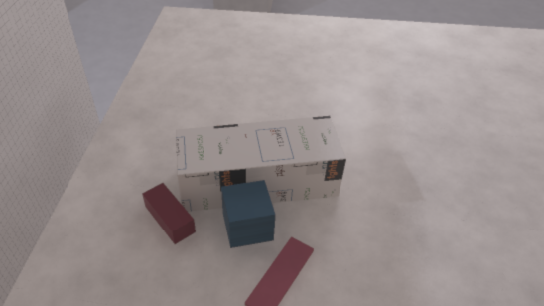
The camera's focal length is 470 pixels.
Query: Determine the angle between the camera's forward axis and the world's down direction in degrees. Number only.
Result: 45
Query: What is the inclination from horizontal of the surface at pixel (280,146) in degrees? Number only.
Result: 0
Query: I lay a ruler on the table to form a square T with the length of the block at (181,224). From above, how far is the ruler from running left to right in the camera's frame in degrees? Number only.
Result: 42
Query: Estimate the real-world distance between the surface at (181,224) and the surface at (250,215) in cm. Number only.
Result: 9.1
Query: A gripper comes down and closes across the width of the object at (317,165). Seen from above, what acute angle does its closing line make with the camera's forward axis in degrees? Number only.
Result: 10
